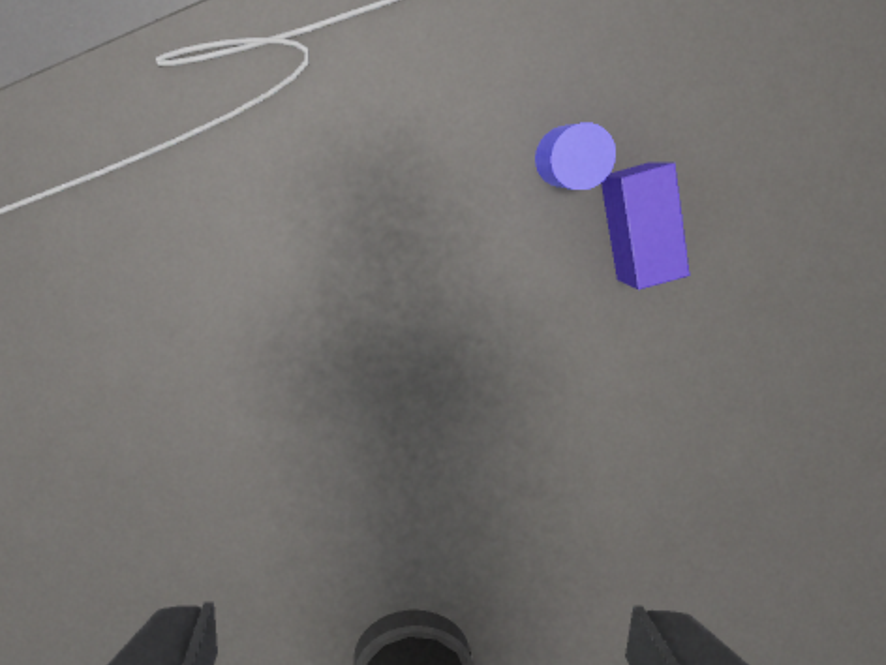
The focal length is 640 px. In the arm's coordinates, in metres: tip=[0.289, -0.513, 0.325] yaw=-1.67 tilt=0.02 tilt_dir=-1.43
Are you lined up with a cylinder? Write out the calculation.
Cylinder: at (575, 156)
Where the gripper would land: (367, 271)
Gap right in the picture ≈ 0.114 m
Gap up in the picture ≈ 0.071 m
Picture right, in the arm's axes = (cos(yaw), sin(yaw)) = (cos(-1.67), sin(-1.67)) = (-0.099, -0.995)
Picture up, in the arm's axes = (-sin(yaw), cos(yaw)) = (0.995, -0.099)
Move = gap right * picture right + gap up * picture up = 0.114 * (-0.099, -0.995) + 0.071 * (0.995, -0.099) = (0.059, -0.120) m
New position = tip + move = (0.289, -0.513) + (0.059, -0.120) = (0.348, -0.633) m
Distance to move = sqrt(0.059^2 + (-0.120)^2) = 0.134 m
Lined up (within 0.02 m)? 0.134 >= 0.02, so no
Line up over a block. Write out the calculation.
Block: at (646, 224)
Where the gripper would land: (367, 271)
Gap right in the picture ≈ 0.158 m
Gap up in the picture ≈ 0.034 m
Picture right, in the arm's axes = (cos(yaw), sin(yaw)) = (cos(-1.67), sin(-1.67)) = (-0.099, -0.995)
Picture up, in the arm's axes = (-sin(yaw), cos(yaw)) = (0.995, -0.099)
Move = gap right * picture right + gap up * picture up = 0.158 * (-0.099, -0.995) + 0.034 * (0.995, -0.099) = (0.018, -0.161) m
New position = tip + move = (0.289, -0.513) + (0.018, -0.161) = (0.307, -0.674) m
Distance to move = sqrt(0.018^2 + (-0.161)^2) = 0.162 m
Lined up to begin with (within 0.02 m)? 0.162 >= 0.02, so no
